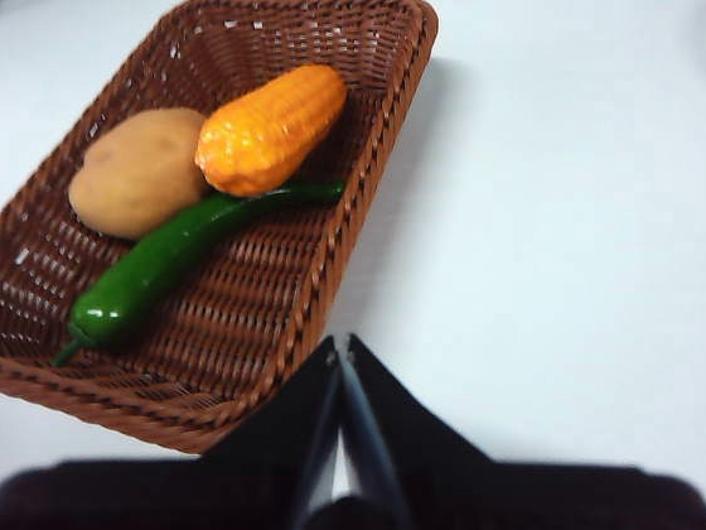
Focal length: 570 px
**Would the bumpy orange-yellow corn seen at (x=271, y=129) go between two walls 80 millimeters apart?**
yes

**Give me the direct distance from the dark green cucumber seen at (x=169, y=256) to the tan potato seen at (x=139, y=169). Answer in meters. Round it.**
~0.05 meters

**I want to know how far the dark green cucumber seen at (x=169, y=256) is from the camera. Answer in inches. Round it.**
~12 inches

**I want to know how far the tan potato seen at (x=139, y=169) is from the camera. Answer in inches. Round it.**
~12 inches

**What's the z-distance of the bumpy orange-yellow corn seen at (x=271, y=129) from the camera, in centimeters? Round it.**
~29 centimeters

